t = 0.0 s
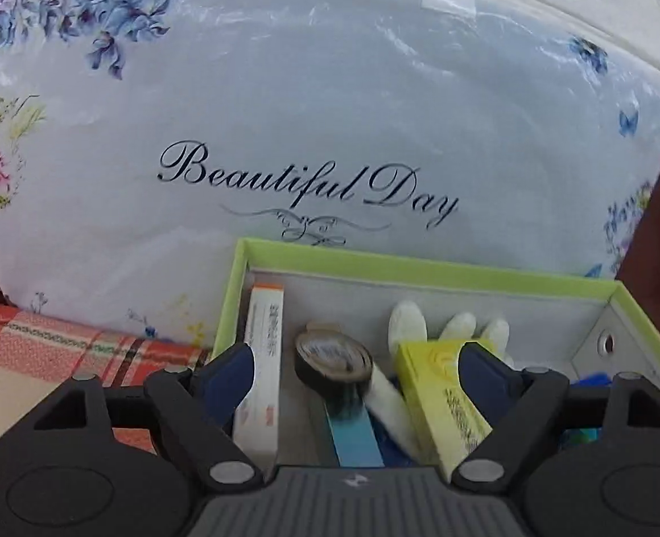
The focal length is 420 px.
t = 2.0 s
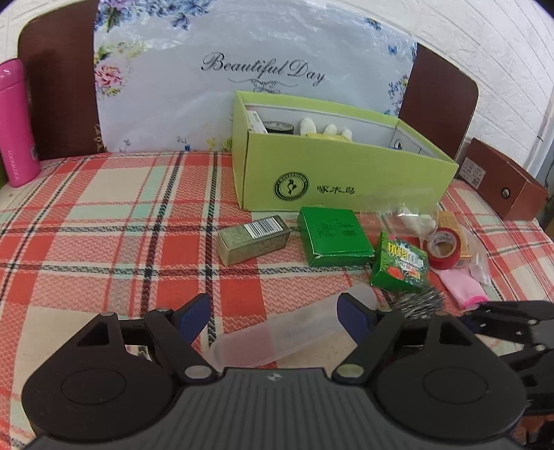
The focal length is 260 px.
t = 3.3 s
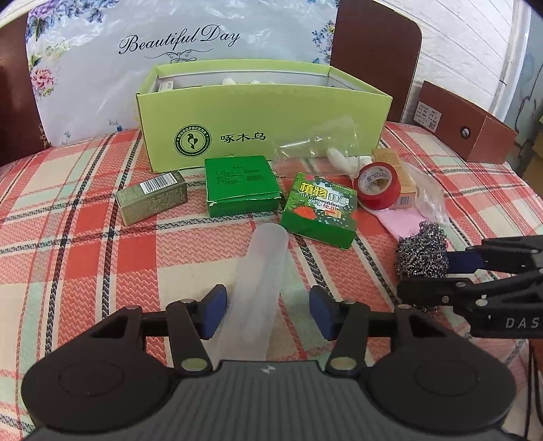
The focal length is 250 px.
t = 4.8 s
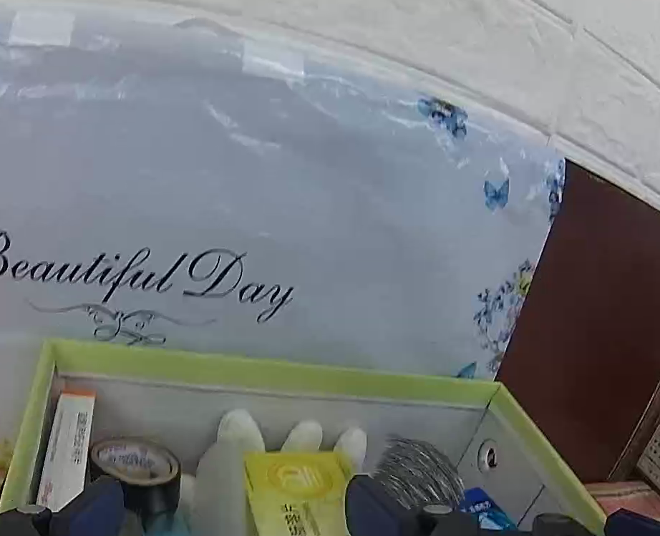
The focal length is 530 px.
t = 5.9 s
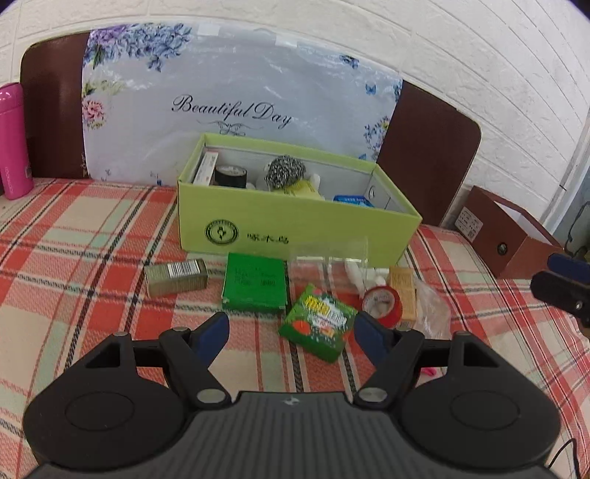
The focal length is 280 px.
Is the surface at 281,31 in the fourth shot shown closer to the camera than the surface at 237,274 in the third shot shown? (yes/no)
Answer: no
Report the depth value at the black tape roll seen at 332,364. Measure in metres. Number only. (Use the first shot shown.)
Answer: 0.216
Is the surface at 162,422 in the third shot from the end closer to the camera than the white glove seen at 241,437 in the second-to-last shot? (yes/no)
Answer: yes
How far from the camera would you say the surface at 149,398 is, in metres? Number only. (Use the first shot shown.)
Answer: 0.089
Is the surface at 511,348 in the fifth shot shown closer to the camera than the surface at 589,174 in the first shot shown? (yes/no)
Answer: no
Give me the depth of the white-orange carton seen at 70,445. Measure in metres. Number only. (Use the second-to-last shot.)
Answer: 0.204
